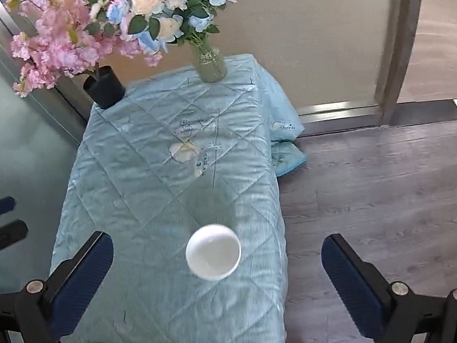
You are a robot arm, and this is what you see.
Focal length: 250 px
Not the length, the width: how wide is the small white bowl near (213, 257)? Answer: 0.092 m.
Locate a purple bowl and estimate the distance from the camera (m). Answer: Not in this picture.
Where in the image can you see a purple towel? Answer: No purple towel in view.
